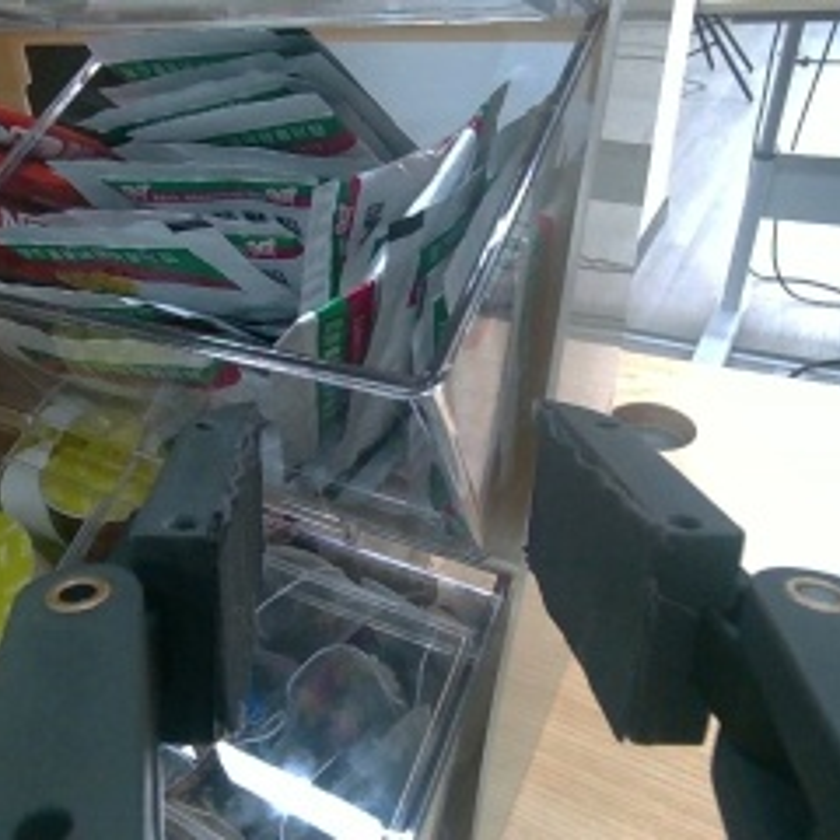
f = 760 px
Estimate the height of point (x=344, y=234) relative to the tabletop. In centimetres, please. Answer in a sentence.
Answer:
Point (x=344, y=234) is 20.1 centimetres above the tabletop.
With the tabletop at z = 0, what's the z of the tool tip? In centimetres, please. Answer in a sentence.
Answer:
The fingertips are 19.5 centimetres off the tabletop.
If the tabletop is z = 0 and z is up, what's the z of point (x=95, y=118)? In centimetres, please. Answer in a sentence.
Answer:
Measured up from the tabletop, point (x=95, y=118) is at 22.2 centimetres.
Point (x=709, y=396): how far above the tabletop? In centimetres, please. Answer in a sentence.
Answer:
Point (x=709, y=396) is 0.0 centimetres above the tabletop.
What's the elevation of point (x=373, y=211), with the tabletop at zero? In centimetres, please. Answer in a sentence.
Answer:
Point (x=373, y=211) is 20.4 centimetres above the tabletop.
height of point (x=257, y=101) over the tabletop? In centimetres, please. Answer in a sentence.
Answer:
Point (x=257, y=101) is 22.6 centimetres above the tabletop.
